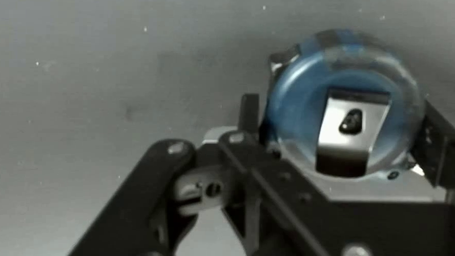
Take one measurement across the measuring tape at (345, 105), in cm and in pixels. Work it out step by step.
Actual size ≈ 6.0 cm
Edges: (268, 95), (423, 112)
Size in the image = sqrt((423 - 268)^2 + (112 - 95)^2) = 156 px
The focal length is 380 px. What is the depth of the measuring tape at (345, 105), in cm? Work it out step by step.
Distance = focal length * actual size / size in the image = 380 * 6.0 / 156 = 14.6 cm
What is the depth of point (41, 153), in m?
0.233
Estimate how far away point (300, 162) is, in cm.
15.3
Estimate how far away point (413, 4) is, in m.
0.189
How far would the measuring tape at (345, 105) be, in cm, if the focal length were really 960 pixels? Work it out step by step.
Distance = focal length * actual size / size in the image = 960 * 6.0 / 156 = 36.9 cm
